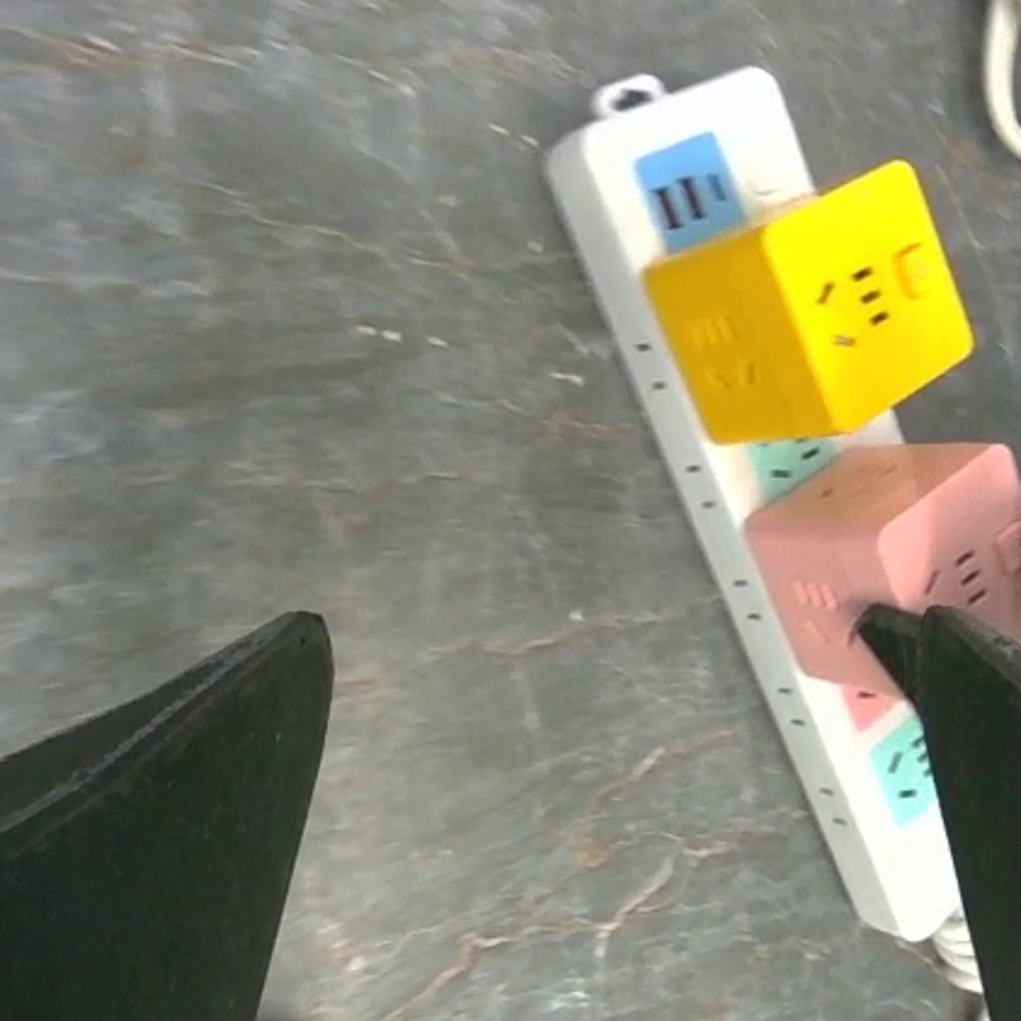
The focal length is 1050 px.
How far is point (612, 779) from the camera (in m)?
0.342
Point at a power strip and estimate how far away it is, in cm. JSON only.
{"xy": [682, 163], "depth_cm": 31.6}
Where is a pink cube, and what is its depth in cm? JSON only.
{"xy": [898, 532], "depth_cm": 28.5}
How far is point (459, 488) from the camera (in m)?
0.314
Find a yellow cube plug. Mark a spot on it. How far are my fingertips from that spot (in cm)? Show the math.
Where the fingertips would meet: at (618, 636), depth ≈ 14.9 cm
Yellow cube plug: at (811, 314), depth ≈ 26.9 cm
Ahead = object depth − fingertip depth = 26.9 − 14.9 = 12.0 cm
Right of the fingertips ≈ 4.8 cm
Down from the fingertips ≈ -6.8 cm
Total distance = √(ahead² + right² + down²) = √(12.0² + 4.8² + (-6.8)²) = 14.6 cm
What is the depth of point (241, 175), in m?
0.281
